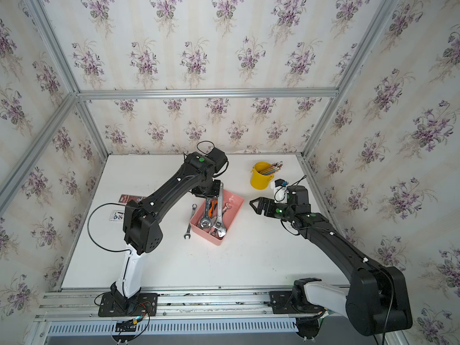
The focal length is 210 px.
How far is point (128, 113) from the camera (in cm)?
106.6
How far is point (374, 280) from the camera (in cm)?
41.3
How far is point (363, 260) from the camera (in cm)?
46.0
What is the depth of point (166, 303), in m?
0.760
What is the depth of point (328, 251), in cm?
53.4
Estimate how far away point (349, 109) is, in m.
0.940
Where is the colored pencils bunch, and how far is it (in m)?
(273, 168), 0.963 m
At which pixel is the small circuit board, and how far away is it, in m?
(128, 325), 0.722 m
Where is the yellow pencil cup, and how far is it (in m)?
(257, 179), 1.004 m
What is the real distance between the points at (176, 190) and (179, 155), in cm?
72.4
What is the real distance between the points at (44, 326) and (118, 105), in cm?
91.5
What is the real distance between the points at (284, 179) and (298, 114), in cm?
47.6
